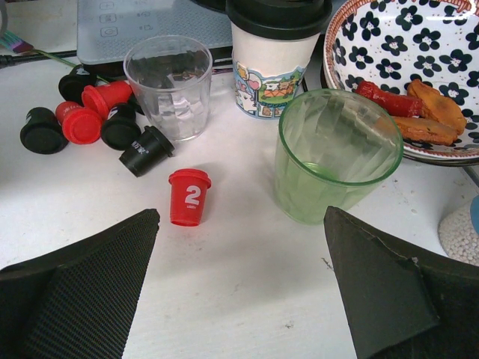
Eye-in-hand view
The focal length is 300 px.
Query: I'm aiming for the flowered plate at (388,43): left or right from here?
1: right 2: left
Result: 1
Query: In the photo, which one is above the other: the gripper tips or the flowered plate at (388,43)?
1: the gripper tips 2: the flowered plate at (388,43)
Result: 2
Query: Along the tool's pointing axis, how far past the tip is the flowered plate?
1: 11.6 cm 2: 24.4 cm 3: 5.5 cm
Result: 2
